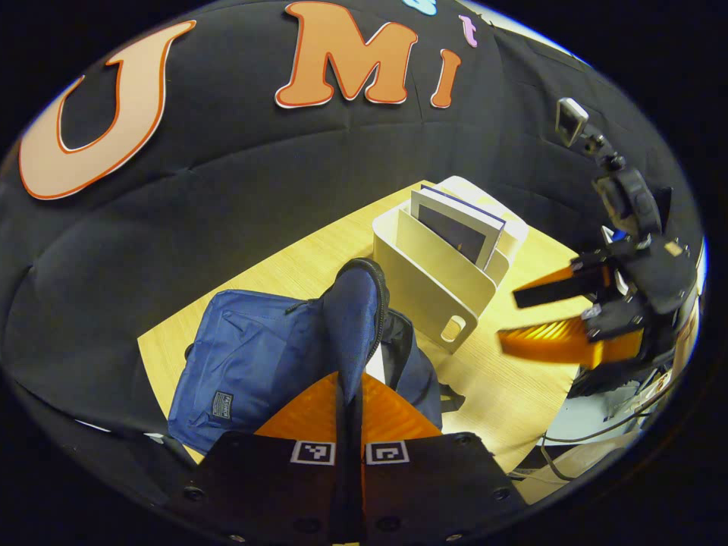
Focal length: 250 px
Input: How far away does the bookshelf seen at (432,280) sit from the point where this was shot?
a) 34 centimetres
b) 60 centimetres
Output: a
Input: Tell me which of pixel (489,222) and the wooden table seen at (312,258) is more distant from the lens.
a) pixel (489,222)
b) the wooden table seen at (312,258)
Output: b
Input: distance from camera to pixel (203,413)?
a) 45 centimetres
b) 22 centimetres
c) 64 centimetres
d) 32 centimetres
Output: b
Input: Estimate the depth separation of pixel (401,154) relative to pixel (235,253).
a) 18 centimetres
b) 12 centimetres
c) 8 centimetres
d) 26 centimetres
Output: a
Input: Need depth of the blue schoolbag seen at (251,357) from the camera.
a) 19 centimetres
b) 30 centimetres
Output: b
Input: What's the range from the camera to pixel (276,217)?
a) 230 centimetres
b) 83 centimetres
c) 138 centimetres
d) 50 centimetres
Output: d
